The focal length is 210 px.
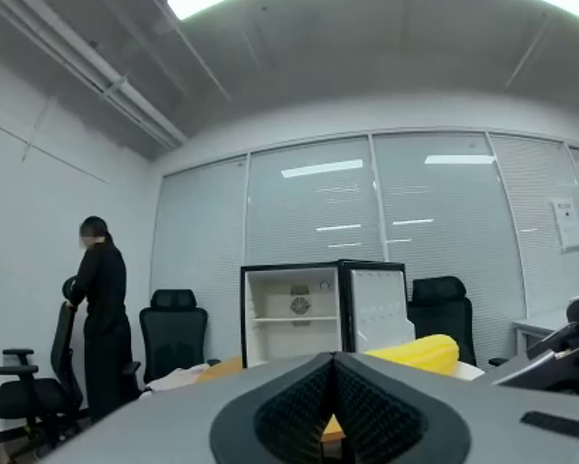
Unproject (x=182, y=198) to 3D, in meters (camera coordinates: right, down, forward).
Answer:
(-1.037, -0.332, 2.022)

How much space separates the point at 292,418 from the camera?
0.07 m

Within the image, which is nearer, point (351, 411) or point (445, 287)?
point (351, 411)

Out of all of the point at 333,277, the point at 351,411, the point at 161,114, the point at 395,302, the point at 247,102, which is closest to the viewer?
the point at 351,411

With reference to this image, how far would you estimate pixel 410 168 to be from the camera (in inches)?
56.55

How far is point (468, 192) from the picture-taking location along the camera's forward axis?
1246 mm

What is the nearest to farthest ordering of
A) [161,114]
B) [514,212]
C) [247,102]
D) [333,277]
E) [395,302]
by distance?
1. [395,302]
2. [333,277]
3. [514,212]
4. [161,114]
5. [247,102]

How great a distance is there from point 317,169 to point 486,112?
1740 mm

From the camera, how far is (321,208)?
1.57 m

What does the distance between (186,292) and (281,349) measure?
1024mm

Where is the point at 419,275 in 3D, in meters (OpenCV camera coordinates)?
(0.855, 0.286, 1.221)

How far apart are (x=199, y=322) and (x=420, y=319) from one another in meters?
1.52

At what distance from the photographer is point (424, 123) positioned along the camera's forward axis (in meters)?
1.50

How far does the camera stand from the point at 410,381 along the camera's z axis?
6.0 cm

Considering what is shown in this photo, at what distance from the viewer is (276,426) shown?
0.06 metres

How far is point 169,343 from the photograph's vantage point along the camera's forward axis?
1361mm

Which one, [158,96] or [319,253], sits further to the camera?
[158,96]

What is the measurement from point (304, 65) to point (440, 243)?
2286 millimetres

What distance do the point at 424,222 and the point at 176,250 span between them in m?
2.06

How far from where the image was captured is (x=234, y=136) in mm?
2036

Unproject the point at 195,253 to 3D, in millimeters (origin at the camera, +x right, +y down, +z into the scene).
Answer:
(-814, 171, 1805)

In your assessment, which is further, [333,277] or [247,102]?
[247,102]

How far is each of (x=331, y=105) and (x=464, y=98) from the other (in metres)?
1.30
